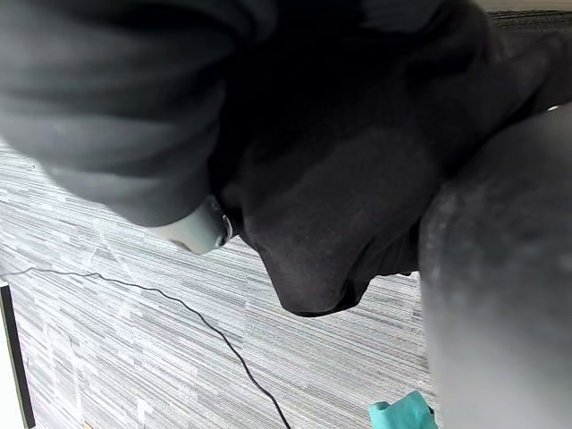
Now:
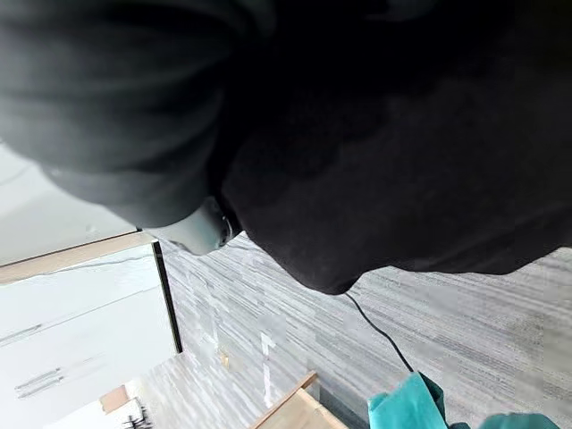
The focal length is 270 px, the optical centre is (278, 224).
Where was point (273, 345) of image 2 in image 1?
[151, 410]
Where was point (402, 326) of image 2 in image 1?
[279, 379]
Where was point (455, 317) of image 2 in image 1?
[320, 367]
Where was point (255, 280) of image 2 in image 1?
[132, 336]
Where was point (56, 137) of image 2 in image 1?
on the gripper
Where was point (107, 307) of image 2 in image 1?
out of view
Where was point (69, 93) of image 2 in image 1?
on the gripper
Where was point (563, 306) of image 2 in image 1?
[395, 354]
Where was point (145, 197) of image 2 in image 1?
on the gripper
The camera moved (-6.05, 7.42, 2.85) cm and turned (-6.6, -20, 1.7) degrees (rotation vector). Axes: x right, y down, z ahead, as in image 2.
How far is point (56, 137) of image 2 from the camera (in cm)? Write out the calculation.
Match in image 1: it moves with the camera, so can't triangulate
Depth by eye ≈ 6.9 cm
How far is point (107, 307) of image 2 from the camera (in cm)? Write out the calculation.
Match in image 1: out of view, so can't triangulate
Depth by eye ≈ 213.3 cm
